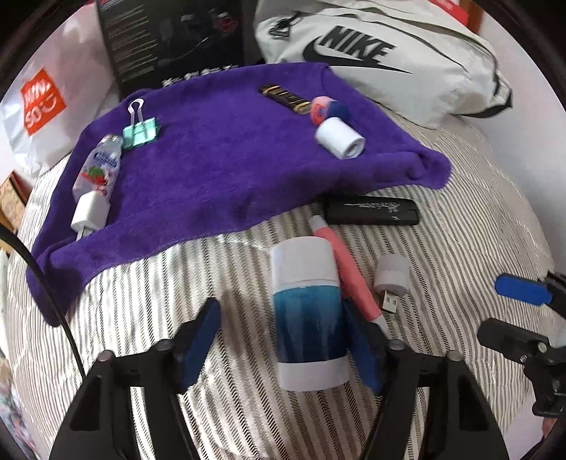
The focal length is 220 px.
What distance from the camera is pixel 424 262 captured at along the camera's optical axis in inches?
5.46

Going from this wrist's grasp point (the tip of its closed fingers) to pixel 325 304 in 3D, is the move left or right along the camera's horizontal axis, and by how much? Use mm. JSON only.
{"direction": "right", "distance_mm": 21}

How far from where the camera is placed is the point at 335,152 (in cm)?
16.4

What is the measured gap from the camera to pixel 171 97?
0.198 meters

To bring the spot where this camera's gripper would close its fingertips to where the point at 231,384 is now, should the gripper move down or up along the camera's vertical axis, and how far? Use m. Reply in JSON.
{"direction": "down", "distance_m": 0.044}

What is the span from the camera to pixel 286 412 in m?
0.097

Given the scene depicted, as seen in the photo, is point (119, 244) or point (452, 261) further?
point (452, 261)

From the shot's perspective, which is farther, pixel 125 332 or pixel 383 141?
pixel 383 141

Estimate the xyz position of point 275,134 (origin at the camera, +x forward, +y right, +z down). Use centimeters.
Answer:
(18.5, -0.4, -10.4)

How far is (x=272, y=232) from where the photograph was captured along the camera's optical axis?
146mm

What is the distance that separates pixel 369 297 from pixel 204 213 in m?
0.107

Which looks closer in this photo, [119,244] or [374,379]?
[374,379]

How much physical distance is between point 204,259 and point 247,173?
0.074 meters

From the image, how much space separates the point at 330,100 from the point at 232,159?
0.105m

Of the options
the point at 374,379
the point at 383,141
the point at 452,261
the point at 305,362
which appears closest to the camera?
the point at 374,379

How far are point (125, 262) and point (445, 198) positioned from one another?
28.8 cm

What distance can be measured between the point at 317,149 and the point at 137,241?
0.525ft

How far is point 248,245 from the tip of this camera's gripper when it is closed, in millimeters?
42

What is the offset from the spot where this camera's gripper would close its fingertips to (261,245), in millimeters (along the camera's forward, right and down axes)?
(12, -12, -35)

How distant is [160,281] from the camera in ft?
0.425

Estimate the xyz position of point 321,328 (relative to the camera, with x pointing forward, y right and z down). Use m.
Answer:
(0.094, 0.019, 0.038)

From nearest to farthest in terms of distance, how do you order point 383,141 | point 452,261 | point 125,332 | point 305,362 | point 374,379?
1. point 374,379
2. point 305,362
3. point 125,332
4. point 452,261
5. point 383,141

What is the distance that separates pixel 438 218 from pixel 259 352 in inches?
7.21

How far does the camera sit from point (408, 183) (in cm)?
16.7

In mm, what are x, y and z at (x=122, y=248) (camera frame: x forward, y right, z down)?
(117, -104, 2)

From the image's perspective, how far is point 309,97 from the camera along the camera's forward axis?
22.0cm

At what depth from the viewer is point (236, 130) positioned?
18.8 cm
